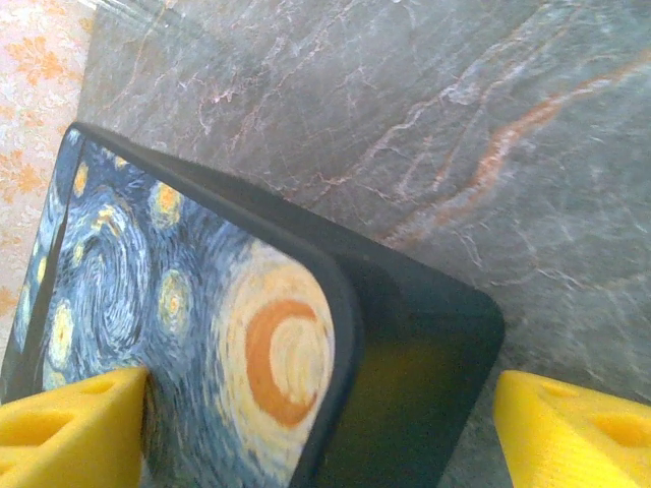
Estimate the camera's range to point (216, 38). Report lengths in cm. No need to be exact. approx. 25 centimeters
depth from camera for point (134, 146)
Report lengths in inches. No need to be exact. approx. 5 inches
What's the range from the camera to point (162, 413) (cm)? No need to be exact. approx. 9 centimeters
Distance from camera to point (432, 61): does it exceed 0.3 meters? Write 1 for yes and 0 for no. 0
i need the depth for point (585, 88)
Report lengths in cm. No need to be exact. approx. 11 centimeters
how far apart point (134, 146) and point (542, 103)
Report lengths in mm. approx. 127 millimeters
